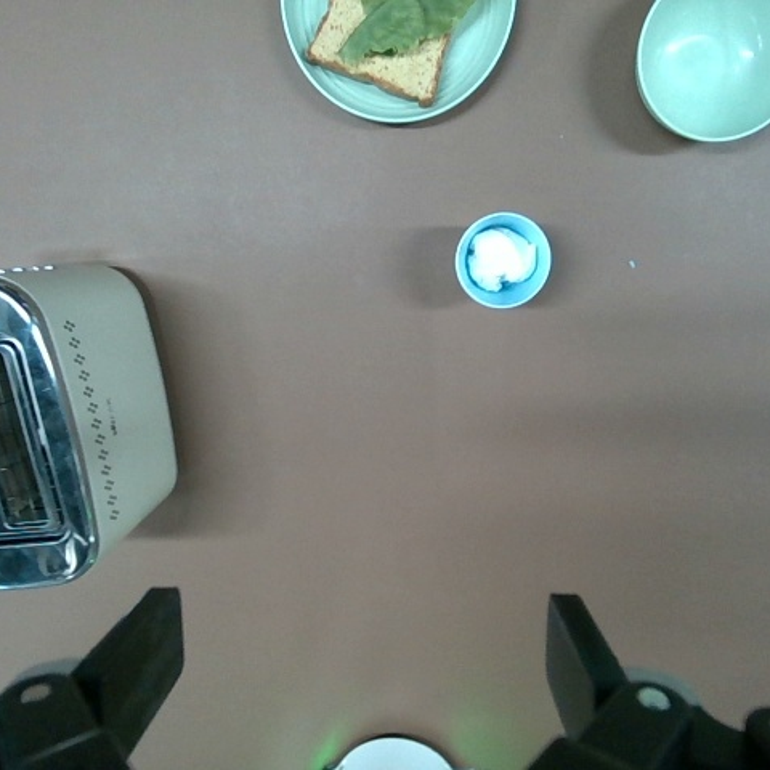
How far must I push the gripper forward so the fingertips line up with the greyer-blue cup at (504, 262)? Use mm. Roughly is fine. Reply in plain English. Along the gripper's pointing direction, the greyer-blue cup at (504, 262) lies ahead of the fingertips by 392 millimeters.
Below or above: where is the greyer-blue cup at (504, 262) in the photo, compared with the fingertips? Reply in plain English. The greyer-blue cup at (504, 262) appears above the fingertips in the photo.
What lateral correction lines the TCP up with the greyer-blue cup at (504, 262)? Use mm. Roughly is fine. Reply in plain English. The sideways correction needed to align the end effector with the greyer-blue cup at (504, 262) is 97 millimeters right.
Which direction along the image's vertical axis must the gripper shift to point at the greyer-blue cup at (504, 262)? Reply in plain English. To line up on the greyer-blue cup at (504, 262), the camera view shows the gripper should go up.
